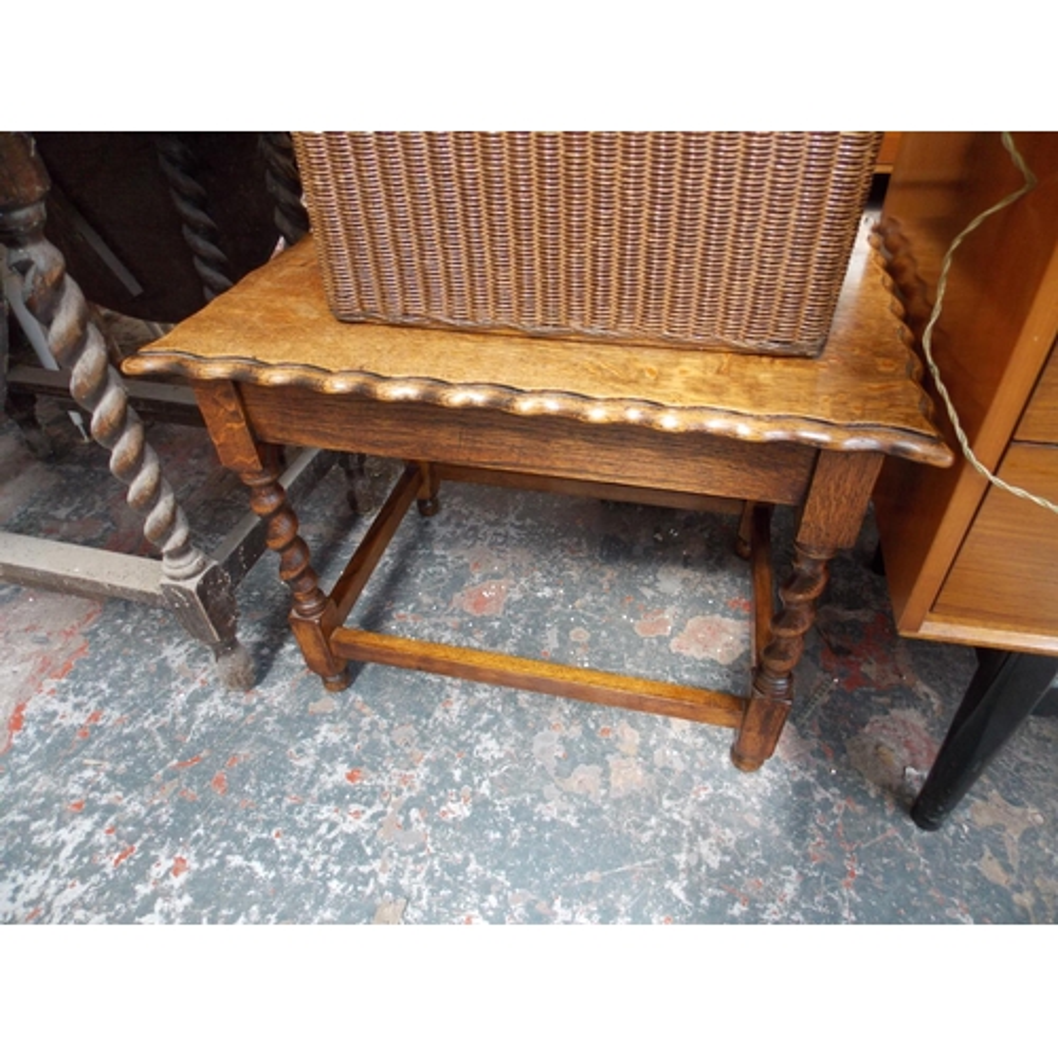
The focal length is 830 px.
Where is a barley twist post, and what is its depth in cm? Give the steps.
Position in the image: (193, 214)
Edge pixels: (166, 134), (221, 293)
Size in pixels = √((221 - 166)² + (293 - 134)²) = 168 px
Real size ≈ 24.1 cm
Depth = focal length · real size / size in pixels = 830 · 24.1 / 168 = 119.1 cm
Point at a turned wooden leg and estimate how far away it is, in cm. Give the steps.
Position in the image: (297, 572)
Edge pixels: (259, 447), (337, 688)
Size in pixels = √((337 - 259)² + (688 - 447)²) = 253 px
Real size ≈ 30.5 cm
Depth = focal length · real size / size in pixels = 830 · 30.5 / 253 = 100.1 cm
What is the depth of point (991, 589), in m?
0.719
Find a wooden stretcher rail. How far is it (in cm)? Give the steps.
Position in the image: (542, 676)
Edge pixels: (331, 637), (741, 714)
Size in pixels = √((741 - 331)² + (714 - 637)²) = 417 px
Real size ≈ 49.4 cm
Depth = focal length · real size / size in pixels = 830 · 49.4 / 417 = 98.3 cm
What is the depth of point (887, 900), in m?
0.891
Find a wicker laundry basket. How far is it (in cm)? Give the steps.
Position in the image: (591, 233)
Edge pixels: (312, 221), (853, 238)
Size in pixels = √((853 - 312)² + (238 - 221)²) = 541 px
Real size ≈ 43.8 cm
Depth = focal length · real size / size in pixels = 830 · 43.8 / 541 = 67.2 cm
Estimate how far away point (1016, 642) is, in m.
0.733
